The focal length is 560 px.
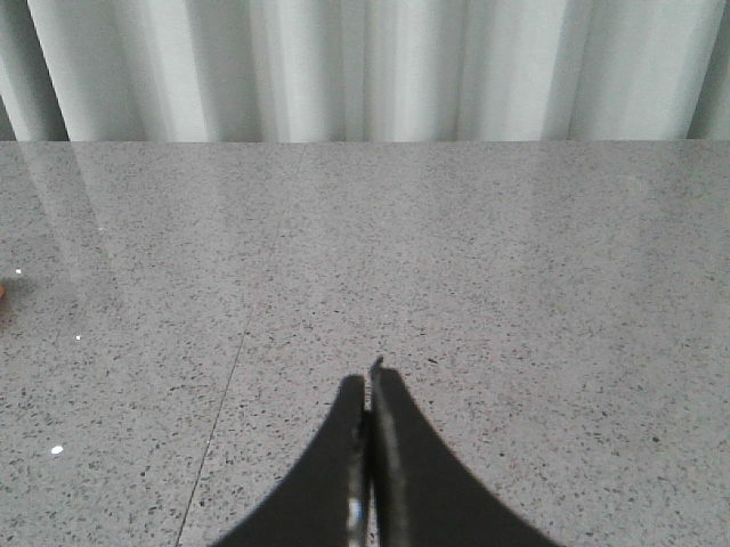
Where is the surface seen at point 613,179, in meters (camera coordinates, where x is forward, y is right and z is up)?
(0.562, 0.250, 0.080)

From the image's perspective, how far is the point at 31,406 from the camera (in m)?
0.33

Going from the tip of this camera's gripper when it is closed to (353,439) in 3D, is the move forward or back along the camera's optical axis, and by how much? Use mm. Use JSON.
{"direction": "back", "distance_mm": 31}

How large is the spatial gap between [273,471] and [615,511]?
0.17 metres

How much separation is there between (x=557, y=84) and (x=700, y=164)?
0.17 m

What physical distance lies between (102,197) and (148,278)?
0.16m

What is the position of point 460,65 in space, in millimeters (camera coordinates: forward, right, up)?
(628, 110, 217)

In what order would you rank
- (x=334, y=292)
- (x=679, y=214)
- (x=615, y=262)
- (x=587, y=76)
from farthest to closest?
(x=587, y=76) > (x=679, y=214) > (x=615, y=262) > (x=334, y=292)

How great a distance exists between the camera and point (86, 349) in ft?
1.20

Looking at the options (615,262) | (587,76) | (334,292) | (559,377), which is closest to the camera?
(559,377)

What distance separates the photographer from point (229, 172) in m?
0.59

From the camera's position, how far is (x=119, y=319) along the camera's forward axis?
1.278 ft

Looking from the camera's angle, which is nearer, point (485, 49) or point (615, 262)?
point (615, 262)

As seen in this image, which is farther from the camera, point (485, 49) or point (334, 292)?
point (485, 49)

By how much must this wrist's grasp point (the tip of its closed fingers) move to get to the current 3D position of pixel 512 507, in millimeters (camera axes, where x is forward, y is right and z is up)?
(154, 69, -86)

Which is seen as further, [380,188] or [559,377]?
[380,188]

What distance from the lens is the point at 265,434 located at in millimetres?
307

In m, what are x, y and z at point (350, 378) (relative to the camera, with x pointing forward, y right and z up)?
(0.111, -0.002, -0.023)

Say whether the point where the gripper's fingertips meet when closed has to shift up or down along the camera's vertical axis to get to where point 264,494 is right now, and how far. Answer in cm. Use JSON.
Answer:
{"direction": "down", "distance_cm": 8.3}

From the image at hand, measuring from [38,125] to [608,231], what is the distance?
63.9 centimetres

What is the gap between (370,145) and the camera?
2.118ft

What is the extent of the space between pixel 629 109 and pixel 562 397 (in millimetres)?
445

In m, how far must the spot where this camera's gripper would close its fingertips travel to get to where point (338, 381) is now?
0.23

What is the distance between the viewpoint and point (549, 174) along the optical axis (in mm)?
574

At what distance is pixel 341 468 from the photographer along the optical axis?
0.08 m

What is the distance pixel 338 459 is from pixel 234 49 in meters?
0.63

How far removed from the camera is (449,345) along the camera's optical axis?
364 mm
